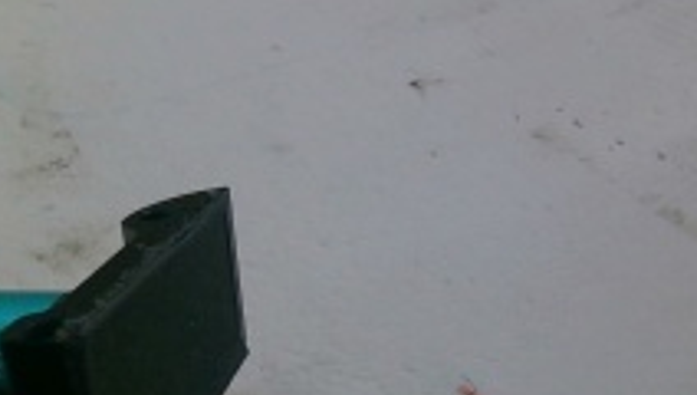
Query: Depth ordering question: the spot at [412, 27] in front of the spot at [113, 225] relative to the camera? Answer in JSON.
Result: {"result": false}
Query: Tell me the distance between the camera and the spot at [277, 314]. Use centimetres. Roughly is fine. Answer in JSON.
Result: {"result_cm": 17}
Query: If you measured from the camera, would the spot at [399, 245] or the spot at [251, 93] be closer? Answer in JSON.
Result: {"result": "spot at [399, 245]"}
Query: Distance from camera: which is greater, the spot at [238, 218] or the spot at [596, 324]? Answer in JSON.
Result: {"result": "spot at [238, 218]"}
Query: Distance, the spot at [251, 93] to the spot at [113, 225], in centimetres? Roughly is fine. Answer in JSON.
Result: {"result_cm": 8}
